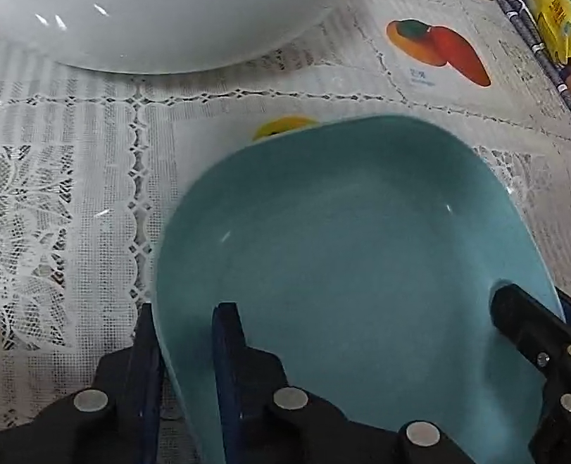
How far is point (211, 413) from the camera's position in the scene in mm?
111

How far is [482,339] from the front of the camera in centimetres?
15.9

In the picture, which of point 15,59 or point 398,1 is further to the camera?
point 398,1

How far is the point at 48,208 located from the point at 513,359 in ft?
0.598

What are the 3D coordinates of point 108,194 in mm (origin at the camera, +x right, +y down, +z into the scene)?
(-59, -12, 136)

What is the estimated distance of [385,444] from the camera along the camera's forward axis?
0.252ft

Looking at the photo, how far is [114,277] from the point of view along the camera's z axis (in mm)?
126

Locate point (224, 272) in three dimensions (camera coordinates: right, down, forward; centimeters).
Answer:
(-1.9, 1.3, 13.6)

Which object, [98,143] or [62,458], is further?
[98,143]

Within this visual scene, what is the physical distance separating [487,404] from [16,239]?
0.181 metres

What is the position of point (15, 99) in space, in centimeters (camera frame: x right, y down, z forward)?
(-10.3, -5.2, 13.9)

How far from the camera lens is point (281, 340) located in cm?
13.8

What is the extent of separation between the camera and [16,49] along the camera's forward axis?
0.491 ft

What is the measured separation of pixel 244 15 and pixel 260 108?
5.5 centimetres

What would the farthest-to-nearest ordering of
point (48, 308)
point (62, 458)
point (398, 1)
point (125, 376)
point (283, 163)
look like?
1. point (398, 1)
2. point (283, 163)
3. point (48, 308)
4. point (125, 376)
5. point (62, 458)

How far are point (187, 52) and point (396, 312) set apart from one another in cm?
11.6

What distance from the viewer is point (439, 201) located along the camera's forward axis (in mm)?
169

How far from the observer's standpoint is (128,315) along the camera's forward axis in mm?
124

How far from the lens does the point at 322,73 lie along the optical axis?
0.636 feet

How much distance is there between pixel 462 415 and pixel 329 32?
0.629ft

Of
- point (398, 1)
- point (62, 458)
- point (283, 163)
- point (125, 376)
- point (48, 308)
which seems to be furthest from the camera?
point (398, 1)

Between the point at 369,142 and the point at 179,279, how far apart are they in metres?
0.084

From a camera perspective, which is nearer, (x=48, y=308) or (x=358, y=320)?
(x=48, y=308)
